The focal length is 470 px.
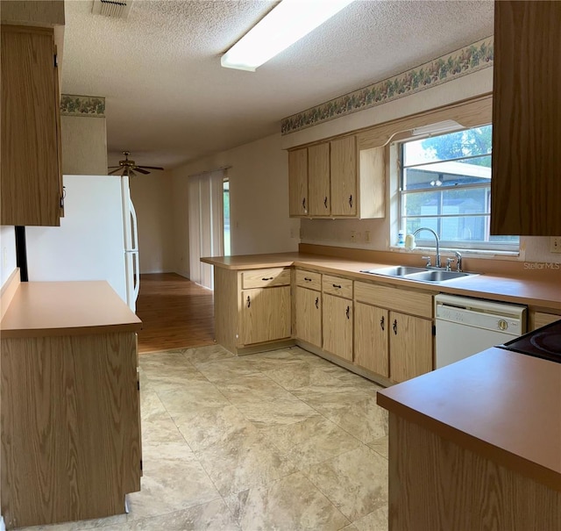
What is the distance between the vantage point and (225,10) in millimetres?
2414

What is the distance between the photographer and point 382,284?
10.7 ft

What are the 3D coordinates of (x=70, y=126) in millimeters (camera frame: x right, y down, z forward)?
(-1849, -1220, 4133)

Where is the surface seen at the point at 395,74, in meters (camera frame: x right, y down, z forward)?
(0.86, -1.42, 3.48)

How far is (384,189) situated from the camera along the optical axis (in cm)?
404

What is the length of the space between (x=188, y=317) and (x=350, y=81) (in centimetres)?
345

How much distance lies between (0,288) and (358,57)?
99.2 inches

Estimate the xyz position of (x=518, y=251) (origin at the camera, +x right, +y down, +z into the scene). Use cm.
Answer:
(155, -9, 305)

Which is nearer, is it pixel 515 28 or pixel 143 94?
pixel 515 28

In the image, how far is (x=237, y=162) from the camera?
22.1ft

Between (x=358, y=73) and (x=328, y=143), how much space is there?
2.96 ft

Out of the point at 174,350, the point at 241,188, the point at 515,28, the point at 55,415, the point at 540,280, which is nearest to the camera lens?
the point at 515,28

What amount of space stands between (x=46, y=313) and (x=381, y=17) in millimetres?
2241

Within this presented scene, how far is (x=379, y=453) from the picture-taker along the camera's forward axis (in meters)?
2.44

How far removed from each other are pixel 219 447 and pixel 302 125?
3.25 m

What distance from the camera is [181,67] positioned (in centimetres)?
325

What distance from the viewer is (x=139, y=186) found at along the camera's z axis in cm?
997

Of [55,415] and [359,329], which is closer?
[55,415]

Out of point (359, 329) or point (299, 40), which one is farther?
point (359, 329)

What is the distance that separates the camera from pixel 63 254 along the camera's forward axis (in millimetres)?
3475

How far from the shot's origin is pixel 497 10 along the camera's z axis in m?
0.78

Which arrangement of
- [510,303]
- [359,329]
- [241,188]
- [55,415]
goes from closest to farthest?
1. [55,415]
2. [510,303]
3. [359,329]
4. [241,188]

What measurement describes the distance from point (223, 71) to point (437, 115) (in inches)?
60.5
